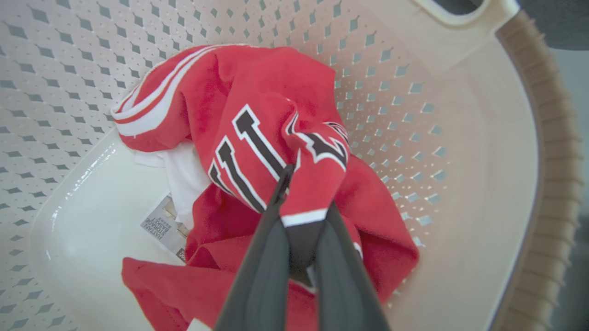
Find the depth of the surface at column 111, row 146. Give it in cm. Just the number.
16
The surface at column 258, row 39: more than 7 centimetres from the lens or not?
yes
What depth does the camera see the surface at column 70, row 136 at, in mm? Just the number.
136
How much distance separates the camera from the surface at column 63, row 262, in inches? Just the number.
5
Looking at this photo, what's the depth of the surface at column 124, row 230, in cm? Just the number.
15
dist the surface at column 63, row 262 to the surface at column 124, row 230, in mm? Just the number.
40
